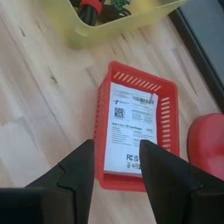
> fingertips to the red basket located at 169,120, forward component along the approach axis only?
0.173 m
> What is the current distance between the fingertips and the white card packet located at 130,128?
0.163 m
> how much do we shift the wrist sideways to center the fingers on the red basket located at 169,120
0.091 m right
